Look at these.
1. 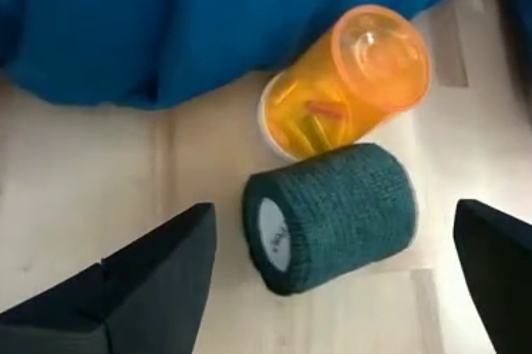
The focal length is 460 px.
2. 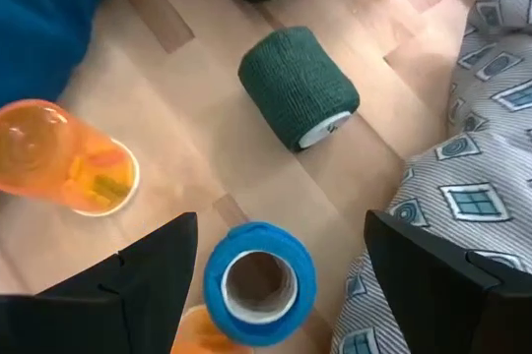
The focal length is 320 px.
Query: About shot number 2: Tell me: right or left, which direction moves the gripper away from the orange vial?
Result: Right.
